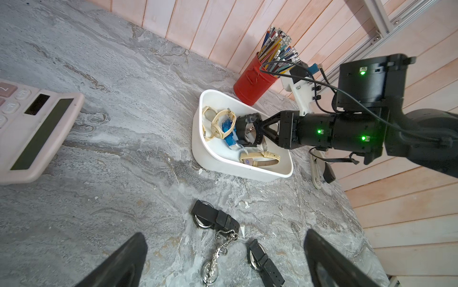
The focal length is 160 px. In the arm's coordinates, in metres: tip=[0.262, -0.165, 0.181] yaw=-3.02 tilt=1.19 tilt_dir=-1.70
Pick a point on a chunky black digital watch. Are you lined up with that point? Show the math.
Chunky black digital watch: at (247, 129)
Where the gripper would land if it went straight down: (156, 260)
Offset right in the picture ~ 0.121 m
Offset up in the picture ~ 0.221 m
Picture right, in the arm's axes = (cos(yaw), sin(yaw)) = (cos(-3.02), sin(-3.02)) = (-0.993, -0.121)
Picture up, in the arm's axes = (-sin(yaw), cos(yaw)) = (0.121, -0.993)
Move = offset right * picture right + offset up * picture up = 0.121 * (-0.993, -0.121) + 0.221 * (0.121, -0.993) = (-0.093, -0.234) m
Target = tip + move = (0.262, -0.165) + (-0.093, -0.234) = (0.169, -0.399) m
Length of the move = sqrt((-0.093)**2 + (-0.234)**2) = 0.252 m
Lined up (within 0.02 m)? 0.252 >= 0.02, so no
